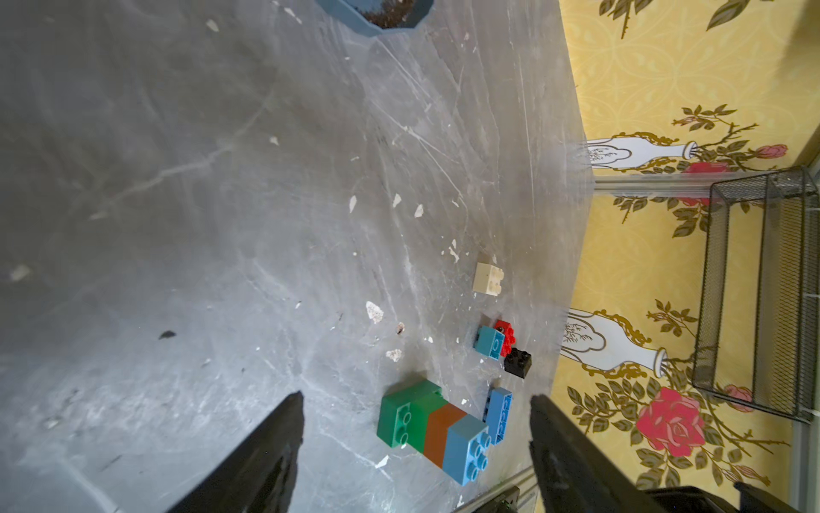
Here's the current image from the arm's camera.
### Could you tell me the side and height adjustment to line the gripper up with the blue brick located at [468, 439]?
right 41 millimetres, down 125 millimetres

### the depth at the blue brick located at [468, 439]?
about 211 millimetres

